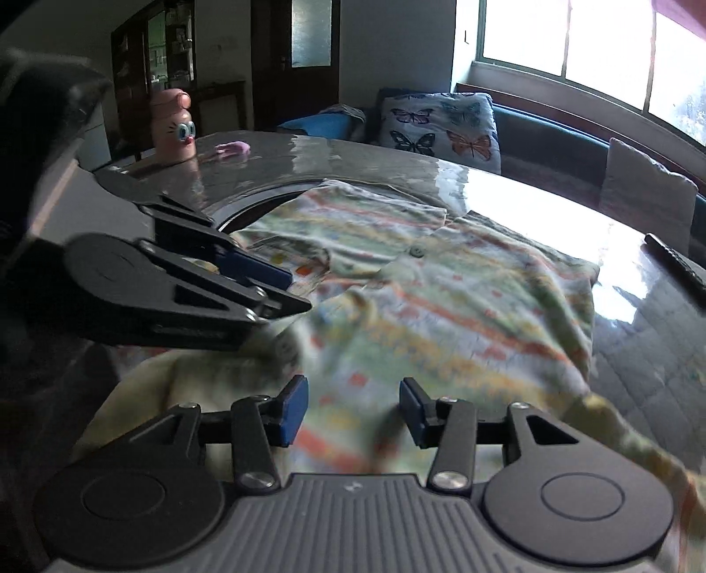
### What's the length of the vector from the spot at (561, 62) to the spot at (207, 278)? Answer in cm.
279.7

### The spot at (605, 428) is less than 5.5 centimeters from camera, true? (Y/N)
N

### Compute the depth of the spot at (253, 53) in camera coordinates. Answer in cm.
200.2

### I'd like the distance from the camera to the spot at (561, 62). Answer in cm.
155.1

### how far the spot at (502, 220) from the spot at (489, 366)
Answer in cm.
24.5

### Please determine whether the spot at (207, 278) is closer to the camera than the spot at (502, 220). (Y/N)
Y

